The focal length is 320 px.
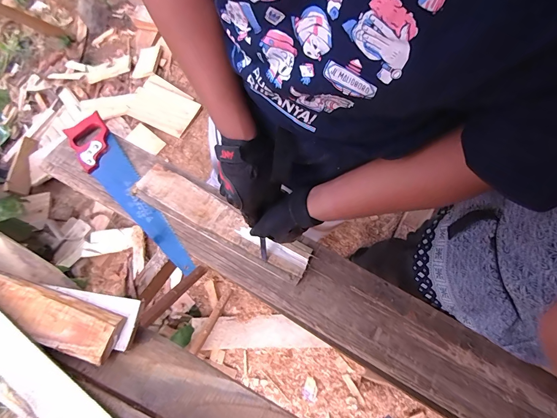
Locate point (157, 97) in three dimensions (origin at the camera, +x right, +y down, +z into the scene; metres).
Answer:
(-0.600, -0.553, 1.601)

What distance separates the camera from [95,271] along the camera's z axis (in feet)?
4.427

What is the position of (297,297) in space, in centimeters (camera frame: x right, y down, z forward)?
(3.8, 17.6, 63.5)

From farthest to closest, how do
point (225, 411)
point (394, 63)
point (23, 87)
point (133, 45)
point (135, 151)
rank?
point (23, 87) → point (133, 45) → point (135, 151) → point (225, 411) → point (394, 63)

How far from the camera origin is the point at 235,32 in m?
0.309

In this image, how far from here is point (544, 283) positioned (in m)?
0.407

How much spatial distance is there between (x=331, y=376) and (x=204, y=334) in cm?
51.2

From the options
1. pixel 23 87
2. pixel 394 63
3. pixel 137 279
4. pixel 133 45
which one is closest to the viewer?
pixel 394 63

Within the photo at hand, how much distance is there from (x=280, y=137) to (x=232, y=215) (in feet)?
1.052

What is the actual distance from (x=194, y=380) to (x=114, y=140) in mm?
563

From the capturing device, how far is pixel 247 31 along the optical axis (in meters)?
0.299

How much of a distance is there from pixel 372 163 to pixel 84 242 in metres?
1.329

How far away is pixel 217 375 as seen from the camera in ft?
1.934

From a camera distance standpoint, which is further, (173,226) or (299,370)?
(299,370)

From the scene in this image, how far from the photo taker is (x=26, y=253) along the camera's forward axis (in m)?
0.722

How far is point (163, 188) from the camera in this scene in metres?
0.705

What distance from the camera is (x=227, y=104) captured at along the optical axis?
15.22 inches

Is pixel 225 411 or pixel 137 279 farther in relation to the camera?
pixel 137 279

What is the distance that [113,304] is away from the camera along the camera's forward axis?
2.029 feet

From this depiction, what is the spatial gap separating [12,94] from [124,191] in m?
1.948

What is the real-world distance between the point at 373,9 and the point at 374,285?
547 millimetres

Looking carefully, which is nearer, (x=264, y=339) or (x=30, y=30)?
(x=264, y=339)

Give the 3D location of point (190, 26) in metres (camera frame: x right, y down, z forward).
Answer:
(-0.095, -0.198, 0.351)
